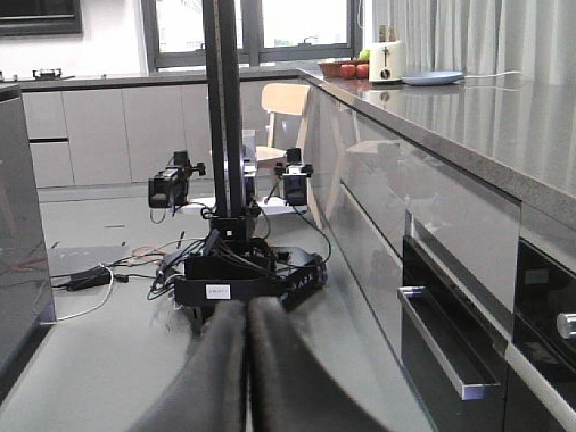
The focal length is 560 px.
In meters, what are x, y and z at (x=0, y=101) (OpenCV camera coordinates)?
(-0.944, -0.376, 1.788)

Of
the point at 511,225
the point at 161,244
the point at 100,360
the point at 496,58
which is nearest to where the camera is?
the point at 511,225

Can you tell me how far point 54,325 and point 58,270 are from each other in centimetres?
62.7

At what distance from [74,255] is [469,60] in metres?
2.110

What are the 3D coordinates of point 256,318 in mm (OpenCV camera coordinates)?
(-6, 19, 105)

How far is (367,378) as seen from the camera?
178.9cm

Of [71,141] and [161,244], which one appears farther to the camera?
[71,141]

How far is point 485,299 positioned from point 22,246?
154.1cm

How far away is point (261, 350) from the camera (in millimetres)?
94

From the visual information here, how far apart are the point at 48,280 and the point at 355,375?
1.234 meters

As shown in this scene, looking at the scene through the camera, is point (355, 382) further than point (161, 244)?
No

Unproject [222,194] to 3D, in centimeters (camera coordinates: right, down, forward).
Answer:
(-24.6, -7.9, 209.7)

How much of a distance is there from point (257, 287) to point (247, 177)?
1.854 feet

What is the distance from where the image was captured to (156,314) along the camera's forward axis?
222.1 cm

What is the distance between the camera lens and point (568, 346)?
2.512 feet

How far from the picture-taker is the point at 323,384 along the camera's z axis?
8.4cm

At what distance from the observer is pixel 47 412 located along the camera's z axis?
5.408 ft

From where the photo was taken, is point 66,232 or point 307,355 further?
point 66,232

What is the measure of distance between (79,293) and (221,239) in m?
0.789

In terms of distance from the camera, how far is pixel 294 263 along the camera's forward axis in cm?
233.7

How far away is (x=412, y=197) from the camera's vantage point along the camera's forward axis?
141.6cm

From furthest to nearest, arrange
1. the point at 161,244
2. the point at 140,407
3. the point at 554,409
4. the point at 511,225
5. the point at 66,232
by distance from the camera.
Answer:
the point at 66,232
the point at 161,244
the point at 140,407
the point at 511,225
the point at 554,409

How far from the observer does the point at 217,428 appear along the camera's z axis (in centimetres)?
7.1
